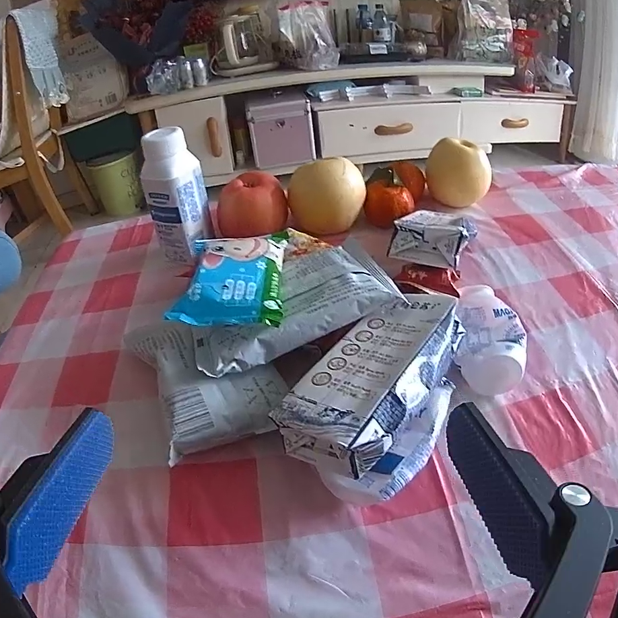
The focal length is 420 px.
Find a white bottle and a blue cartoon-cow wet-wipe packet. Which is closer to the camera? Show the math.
White bottle: at (174, 188), depth ≈ 36.1 cm
Blue cartoon-cow wet-wipe packet: at (233, 288), depth ≈ 26.6 cm
Depths: 26.6 < 36.1
Closer: blue cartoon-cow wet-wipe packet
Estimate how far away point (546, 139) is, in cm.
143.8
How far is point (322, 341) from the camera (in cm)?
27.5
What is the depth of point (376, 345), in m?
0.24
